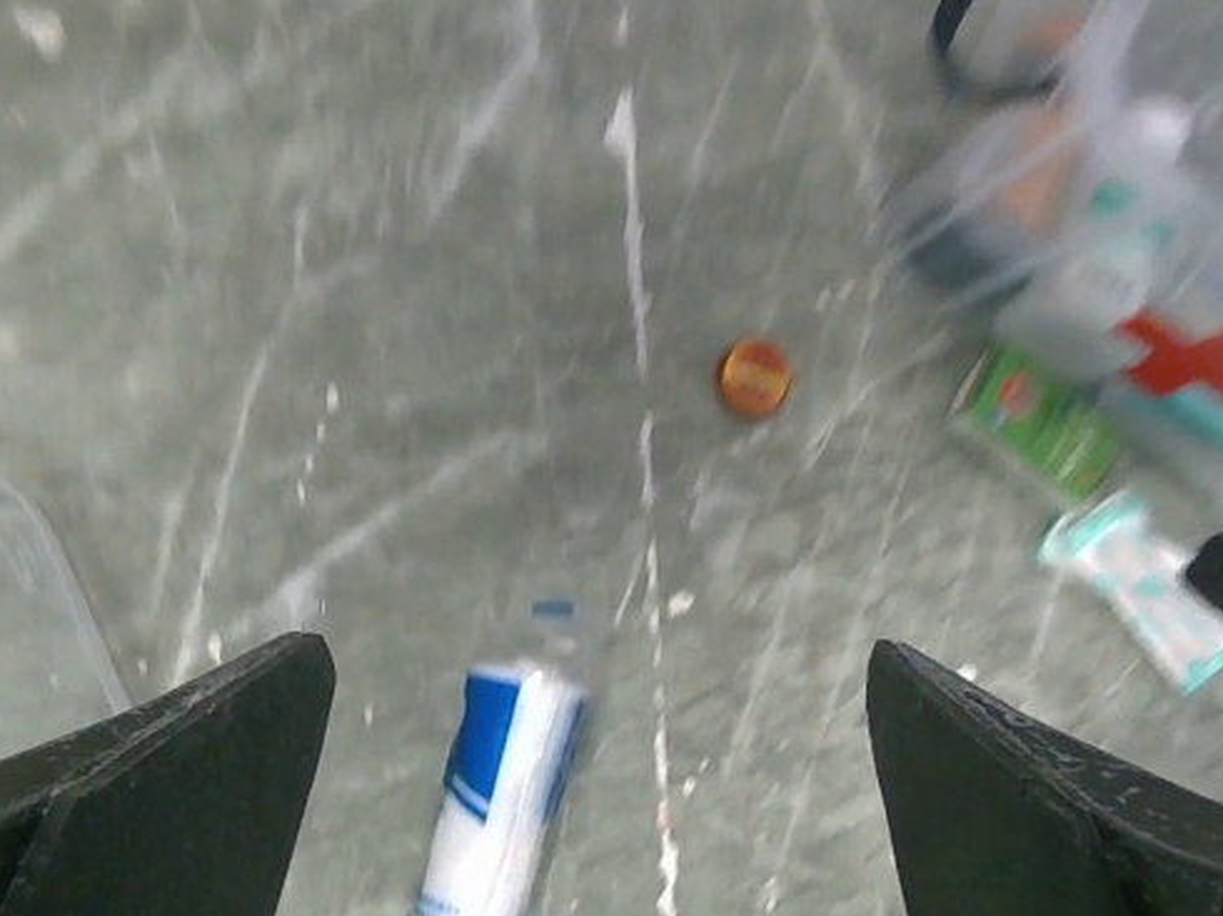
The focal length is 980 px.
Prompt: Is the claim 'the green packet @ (1039, 425) is not on the left side of the photo' correct?
A) yes B) no
Response: A

Prompt: Would the green packet @ (1039, 425) sit on the right once the photo is rotated through 180 degrees?
A) no B) yes
Response: A

Prompt: If this photo were mirrored left to right, would the teal-edged packet @ (1104, 545) end up on the left half?
A) yes B) no
Response: A

